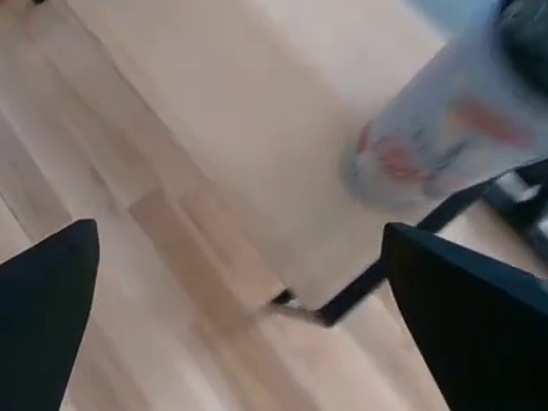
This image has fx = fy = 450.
> How much more forward travel do the fingers need to be level with the tall can at (532,84)?
[A] 4.1 centimetres
[B] 9.0 centimetres
[C] 19.7 centimetres
[A]
> For the fingers to point straight at the tall can at (532,84), how much horizontal and vertical travel is needed?
[A] right: 8.9 centimetres, down: 2.9 centimetres
[B] left: 8.9 centimetres, up: 2.9 centimetres
[C] left: 8.9 centimetres, down: 2.9 centimetres
[D] right: 8.9 centimetres, up: 2.9 centimetres
[D]
